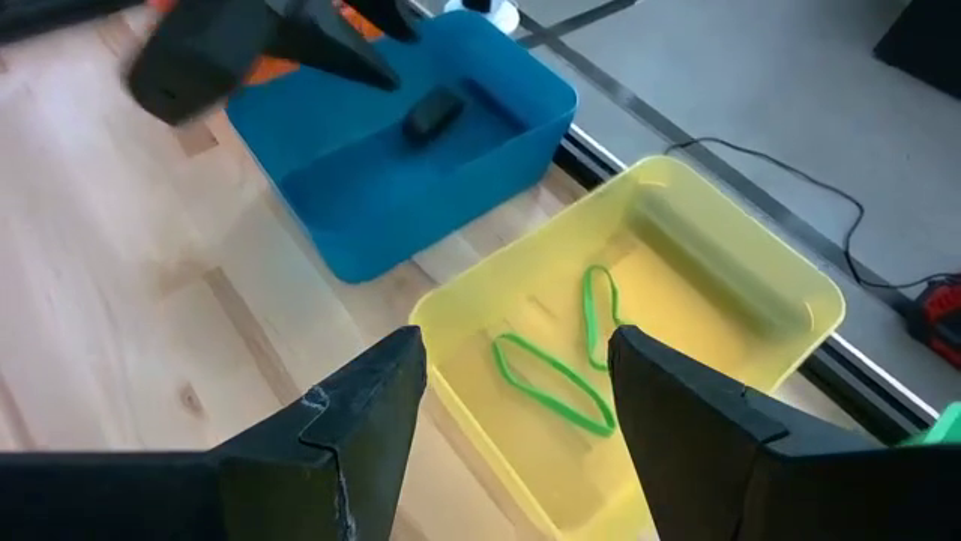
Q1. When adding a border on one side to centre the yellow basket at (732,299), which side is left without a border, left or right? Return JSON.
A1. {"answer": "left"}

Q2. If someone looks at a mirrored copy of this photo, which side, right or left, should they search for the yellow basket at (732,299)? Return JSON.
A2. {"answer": "left"}

